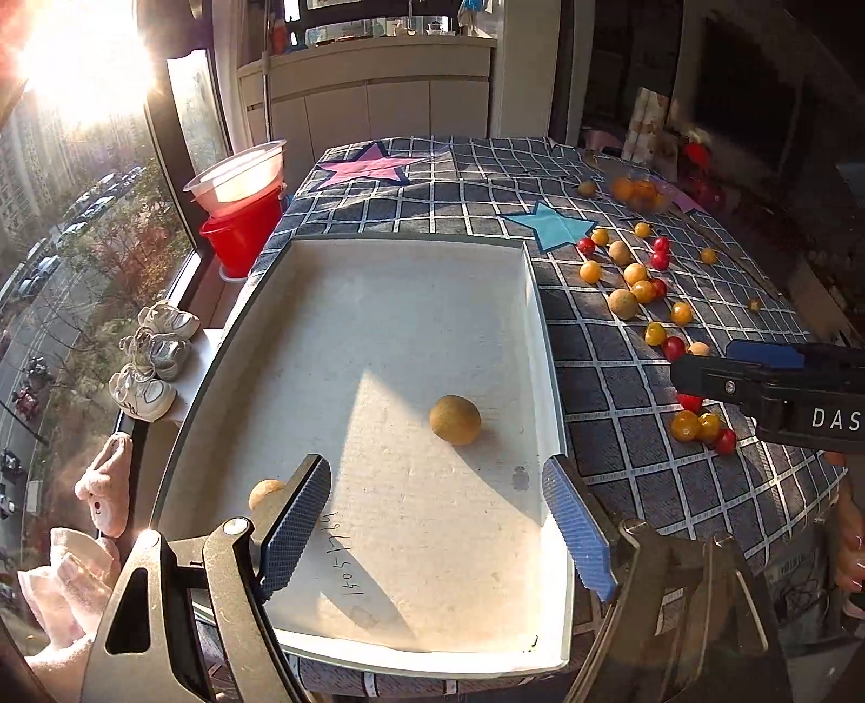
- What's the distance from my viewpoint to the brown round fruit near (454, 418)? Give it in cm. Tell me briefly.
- Estimated at 17.0 cm.
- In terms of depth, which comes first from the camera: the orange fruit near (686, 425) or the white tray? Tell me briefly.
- The white tray, it seems.
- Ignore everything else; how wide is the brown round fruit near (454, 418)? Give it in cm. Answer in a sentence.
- I'd say 2.8 cm.
